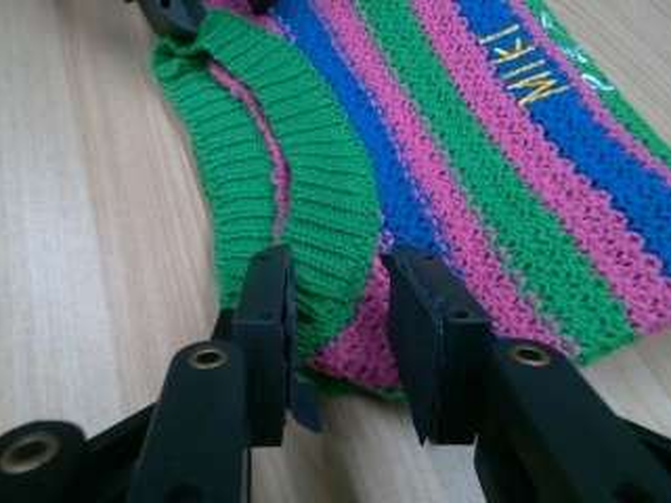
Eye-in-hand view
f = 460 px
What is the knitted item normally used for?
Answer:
Wearing as clothing
What distance separates the garment seen at <510, 179> from the camera in cm?
Answer:
About 12.4 centimeters.
What depth would a depth sensor at the camera report for the point at <466, 225> in cm?
Answer:
About 11.5 centimeters.
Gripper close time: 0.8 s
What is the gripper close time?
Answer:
The gripper close time is 0.8 s.
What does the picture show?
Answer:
Black gripper jaws are positioned at the green ribbed edge of a striped knitted garment lying on a light wood surface.
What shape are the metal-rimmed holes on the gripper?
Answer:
Round
How far do you reckon the garment seen at <510, 179> is from the point at <89, 97> in cm?
Answer:
About 13.1 centimeters.
